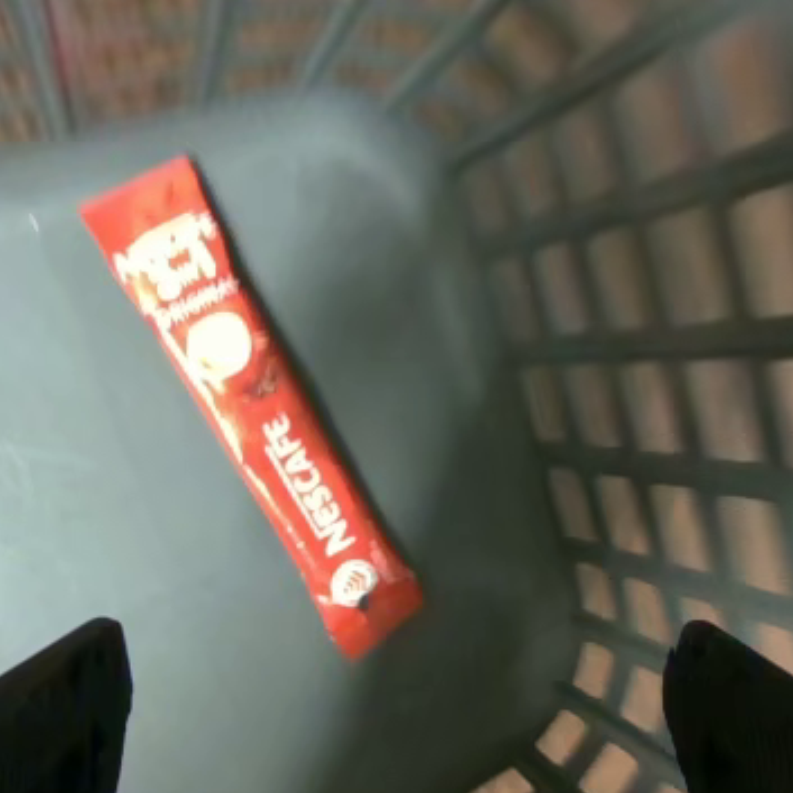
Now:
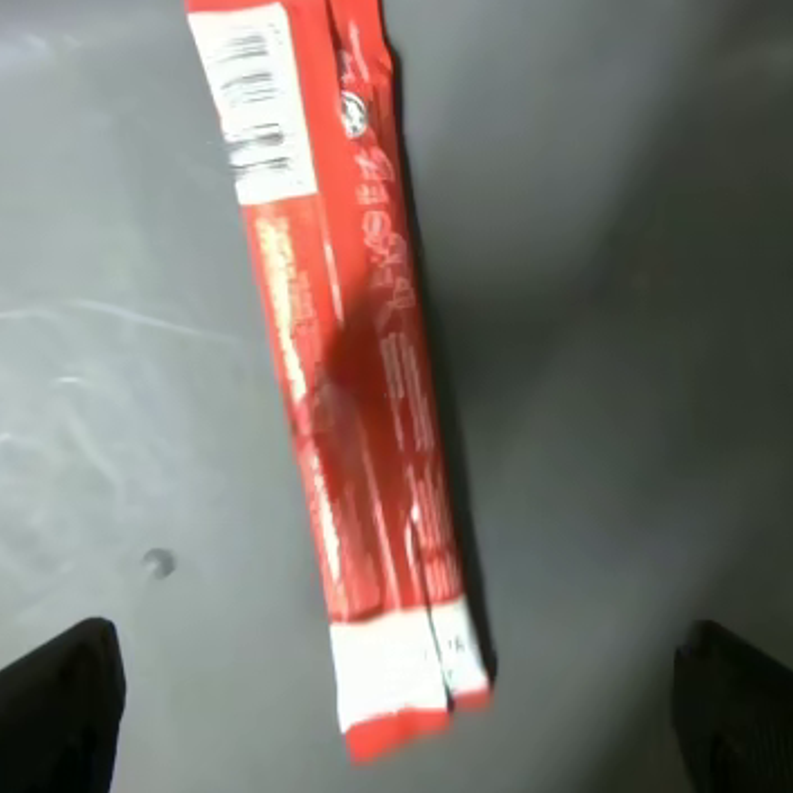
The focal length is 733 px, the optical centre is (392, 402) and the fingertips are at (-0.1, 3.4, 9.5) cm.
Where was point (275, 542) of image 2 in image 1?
[57, 594]
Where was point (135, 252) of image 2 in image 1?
out of view
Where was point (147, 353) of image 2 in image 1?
out of view
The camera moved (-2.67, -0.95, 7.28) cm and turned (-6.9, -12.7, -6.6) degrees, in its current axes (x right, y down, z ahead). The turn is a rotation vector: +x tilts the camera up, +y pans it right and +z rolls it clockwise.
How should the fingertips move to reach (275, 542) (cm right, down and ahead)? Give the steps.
Match in image 1: (57, 594)
Lens distortion: small
Without the rotation = (57, 594) rotated by (6.9, 12.7, 6.6) degrees = (230, 465)
Disparity in y = 465 − 542 = -77 px
Pixels from centre = 465 − 402 = 63 px
Depth = (focal length × move down − pixels from centre × move ahead) / disparity = (733 × (-0.95) − 63 × 7.28) / (-77) = (-696.35 − 458.64) / (-77) = -1154.99 / (-77) = 15.0 cm
Right of the camera = (x − centre x) × depth / focal length = (275 − 392) × 15.0 / 733 = -2.4 cm
Down from the camera = (y − centre y) × depth / focal length = (542 − 402) × 15.0 / 733 = 2.9 cm
Offset = (right, down, depth) − fingertips = (-2.4, 2.9, 15.0) − (-0.1, 3.4, 9.5) = (-2.3, -0.5, 5.5) cm
Between the fingers? no
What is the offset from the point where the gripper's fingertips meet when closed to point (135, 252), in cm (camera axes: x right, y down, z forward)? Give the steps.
Match in image 1: out of view, so can't triangulate
Estimated depth ≈ 13.5 cm
Right of the camera = (x − centre x) × depth / focal length = (135 − 392) × 13.5 / 733 = -4.7 cm
Down from the camera = (y − centre y) × depth / focal length = (252 − 402) × 13.5 / 733 = -2.8 cm
Offset = (right, down, depth) − fingertips = (-4.7, -2.8, 13.5) − (-0.1, 3.4, 9.5) = (-4.6, -6.2, 4.0) cm
Between the fingers? no
